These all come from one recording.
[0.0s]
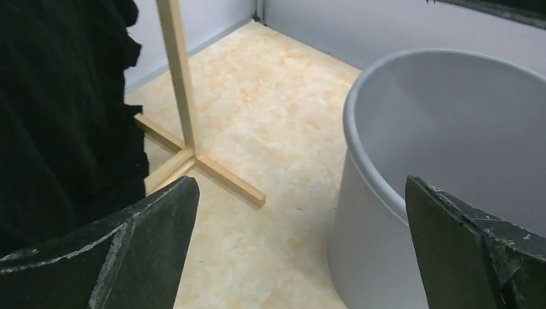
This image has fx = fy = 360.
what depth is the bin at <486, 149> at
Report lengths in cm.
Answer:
~39.0 centimeters.
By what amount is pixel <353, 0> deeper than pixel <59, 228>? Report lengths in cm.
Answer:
~44.3 centimeters.
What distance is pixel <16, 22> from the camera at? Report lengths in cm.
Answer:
~25.8 centimeters.
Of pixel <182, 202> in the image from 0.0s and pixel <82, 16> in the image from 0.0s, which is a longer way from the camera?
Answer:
Pixel <82, 16> in the image from 0.0s.
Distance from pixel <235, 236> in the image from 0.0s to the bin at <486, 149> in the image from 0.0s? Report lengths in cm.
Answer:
~34.1 centimeters.
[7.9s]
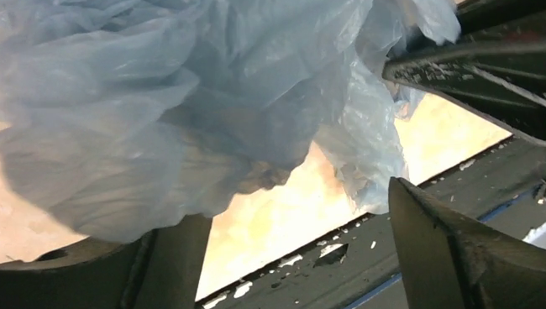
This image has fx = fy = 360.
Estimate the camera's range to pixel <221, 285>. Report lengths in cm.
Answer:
~20.7 centimeters.
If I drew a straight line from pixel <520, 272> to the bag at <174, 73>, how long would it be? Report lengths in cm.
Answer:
~9.7 centimeters.
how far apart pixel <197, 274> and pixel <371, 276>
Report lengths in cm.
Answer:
~16.6 centimeters.
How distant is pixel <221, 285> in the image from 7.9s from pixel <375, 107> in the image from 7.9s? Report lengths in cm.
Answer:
~13.0 centimeters.
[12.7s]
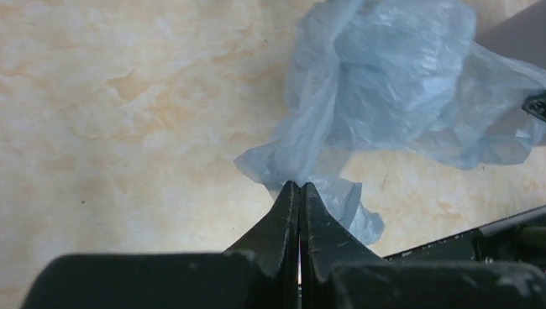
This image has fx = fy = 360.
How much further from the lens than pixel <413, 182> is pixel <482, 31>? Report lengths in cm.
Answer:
~9.3 centimeters.
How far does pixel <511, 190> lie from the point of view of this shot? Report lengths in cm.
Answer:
~56.6 centimeters.
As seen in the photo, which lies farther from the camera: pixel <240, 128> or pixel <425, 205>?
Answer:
Pixel <425, 205>.
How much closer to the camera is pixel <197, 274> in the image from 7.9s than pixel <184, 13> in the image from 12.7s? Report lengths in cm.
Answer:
28.0 centimeters.
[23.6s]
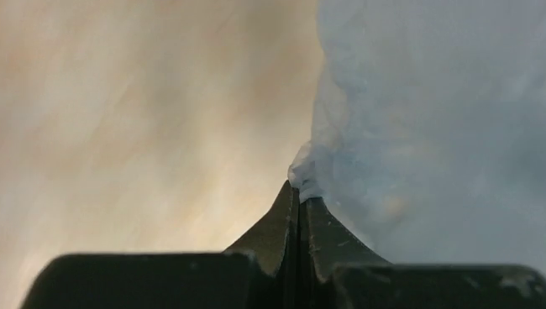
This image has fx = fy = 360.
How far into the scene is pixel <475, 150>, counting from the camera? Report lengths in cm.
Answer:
~24.7 centimeters.
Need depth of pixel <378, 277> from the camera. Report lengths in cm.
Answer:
~3.2 centimeters.
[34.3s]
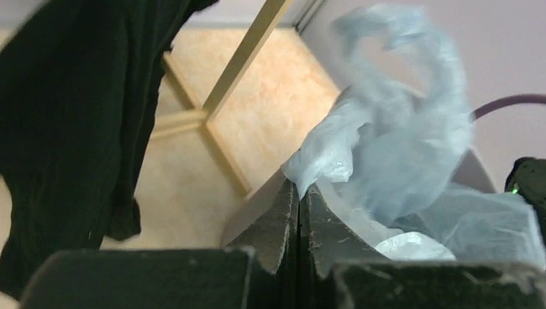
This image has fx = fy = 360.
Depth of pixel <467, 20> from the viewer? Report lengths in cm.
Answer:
~68.4 centimeters.
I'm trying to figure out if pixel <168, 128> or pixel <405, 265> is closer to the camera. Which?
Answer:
Pixel <405, 265>.
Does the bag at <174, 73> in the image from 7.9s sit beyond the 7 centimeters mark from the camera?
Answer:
Yes.
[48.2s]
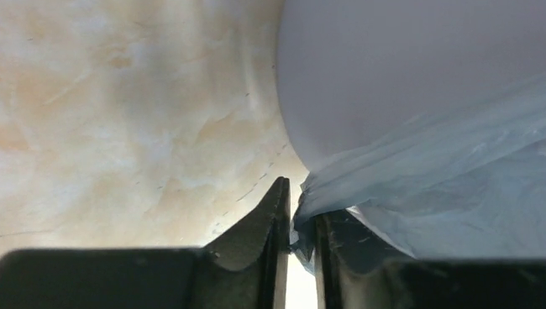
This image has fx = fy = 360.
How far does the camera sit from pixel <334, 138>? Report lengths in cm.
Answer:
~17.4 centimeters.
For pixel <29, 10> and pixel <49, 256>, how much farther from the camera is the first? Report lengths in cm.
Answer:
~8.2 centimeters.
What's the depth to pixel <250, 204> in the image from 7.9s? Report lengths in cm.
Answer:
~19.9 centimeters.
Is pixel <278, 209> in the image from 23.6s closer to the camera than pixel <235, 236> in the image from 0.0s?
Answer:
Yes.
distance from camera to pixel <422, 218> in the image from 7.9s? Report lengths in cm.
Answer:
~10.5 centimeters.
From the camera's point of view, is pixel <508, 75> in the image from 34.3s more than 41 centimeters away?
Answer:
Yes.
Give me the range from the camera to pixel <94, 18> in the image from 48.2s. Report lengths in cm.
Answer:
~12.9 centimeters.
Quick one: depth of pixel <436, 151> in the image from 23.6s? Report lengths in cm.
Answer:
~24.8 centimeters.
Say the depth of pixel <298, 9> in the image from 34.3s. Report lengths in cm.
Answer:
~92.6 centimeters.
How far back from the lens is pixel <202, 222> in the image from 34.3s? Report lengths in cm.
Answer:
~50.6 centimeters.
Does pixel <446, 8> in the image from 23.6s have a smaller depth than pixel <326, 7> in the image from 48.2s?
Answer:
No.
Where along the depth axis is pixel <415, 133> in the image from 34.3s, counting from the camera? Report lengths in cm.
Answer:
~17.7 centimeters.
